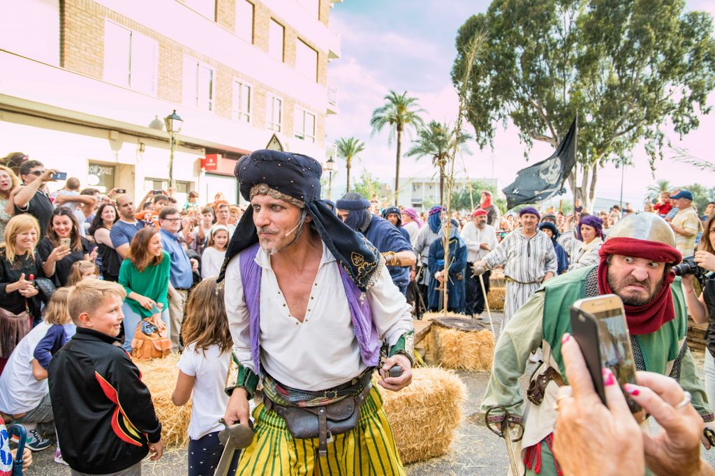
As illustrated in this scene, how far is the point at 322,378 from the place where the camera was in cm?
227

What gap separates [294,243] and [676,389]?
1688mm

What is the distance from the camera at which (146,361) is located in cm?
455

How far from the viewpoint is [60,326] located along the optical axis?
382cm

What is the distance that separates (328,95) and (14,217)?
82.0 feet

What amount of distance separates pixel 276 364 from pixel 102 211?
189 inches

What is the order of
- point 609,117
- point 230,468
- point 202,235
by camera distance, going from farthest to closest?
point 609,117 > point 202,235 > point 230,468

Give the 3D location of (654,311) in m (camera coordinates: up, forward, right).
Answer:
(-0.35, 2.23, 1.40)

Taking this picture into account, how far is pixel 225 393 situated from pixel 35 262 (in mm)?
3105

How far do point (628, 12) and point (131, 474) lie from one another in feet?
96.7

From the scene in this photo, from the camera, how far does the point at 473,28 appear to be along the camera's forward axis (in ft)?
90.1

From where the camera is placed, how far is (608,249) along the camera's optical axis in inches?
91.0

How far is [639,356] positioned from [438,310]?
6.78 meters

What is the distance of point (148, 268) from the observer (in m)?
5.26

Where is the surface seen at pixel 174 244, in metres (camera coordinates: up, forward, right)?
(-0.08, 6.00, -2.32)

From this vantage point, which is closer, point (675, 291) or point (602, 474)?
point (602, 474)

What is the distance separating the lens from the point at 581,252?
23.5 ft

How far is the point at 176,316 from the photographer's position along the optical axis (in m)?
6.00

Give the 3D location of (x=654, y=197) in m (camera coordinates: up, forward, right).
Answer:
(1.89, 21.97, 13.78)

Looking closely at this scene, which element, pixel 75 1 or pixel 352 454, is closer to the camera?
pixel 352 454

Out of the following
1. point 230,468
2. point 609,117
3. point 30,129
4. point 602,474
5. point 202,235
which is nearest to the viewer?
point 602,474

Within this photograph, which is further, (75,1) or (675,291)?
(75,1)

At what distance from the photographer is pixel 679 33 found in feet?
78.9
